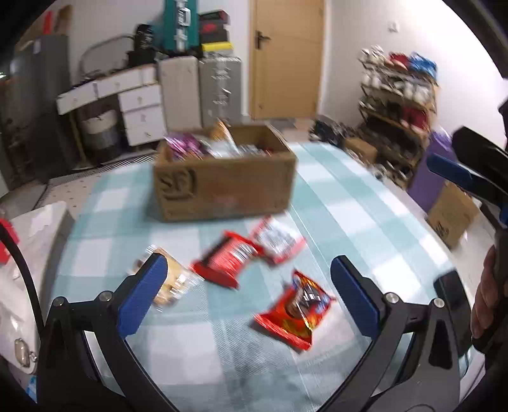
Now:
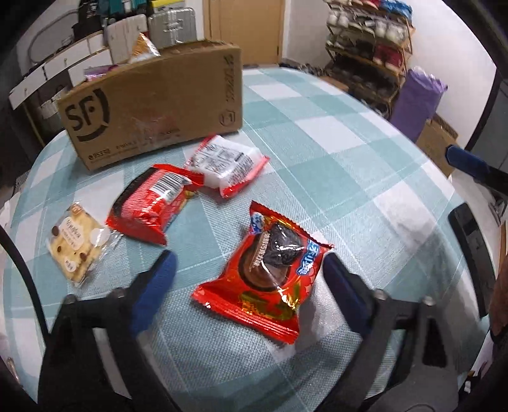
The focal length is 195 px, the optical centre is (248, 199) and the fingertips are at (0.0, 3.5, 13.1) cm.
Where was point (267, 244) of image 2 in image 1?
[301, 294]
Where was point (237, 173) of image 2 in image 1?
[285, 248]
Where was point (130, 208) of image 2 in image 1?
[216, 262]
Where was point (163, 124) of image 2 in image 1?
[233, 202]
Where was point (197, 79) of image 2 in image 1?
[265, 178]
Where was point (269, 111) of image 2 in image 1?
[308, 194]
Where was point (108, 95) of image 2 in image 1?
[198, 176]
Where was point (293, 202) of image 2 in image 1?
[318, 270]
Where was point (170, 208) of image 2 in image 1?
[242, 266]
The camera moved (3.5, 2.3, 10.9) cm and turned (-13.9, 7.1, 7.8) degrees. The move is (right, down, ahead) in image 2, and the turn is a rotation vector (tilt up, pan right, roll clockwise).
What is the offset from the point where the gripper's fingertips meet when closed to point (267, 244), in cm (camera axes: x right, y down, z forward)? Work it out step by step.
Same point in image 1: (301, 294)
Lens distortion: too large to triangulate
Depth ≈ 12.2 cm
Right of the camera = (x - centre x) · depth / focal length = (267 - 248) · 12.2 / 195 = 1.2 cm
Down from the camera = (y - centre y) · depth / focal length = (244 - 199) · 12.2 / 195 = 2.8 cm
From the fingertips = (right, down, depth) - fingertips = (1.2, 2.8, 12.2) - (0.0, 3.5, 13.1) = (1.2, -0.7, -0.9) cm
Between the fingers? yes
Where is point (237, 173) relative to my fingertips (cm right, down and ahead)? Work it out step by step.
Same point in image 1: (285, 248)
Lens distortion: too large to triangulate
Depth ≈ 18.3 cm
Right of the camera = (x - centre x) · depth / focal length = (237 - 248) · 18.3 / 195 = -1.0 cm
Down from the camera = (y - centre y) · depth / focal length = (173 - 199) · 18.3 / 195 = -2.4 cm
From the fingertips = (right, down, depth) - fingertips = (-1.0, -2.4, 18.3) - (0.0, 3.5, 13.1) = (-1.0, -5.9, 5.2) cm
Between the fingers? no
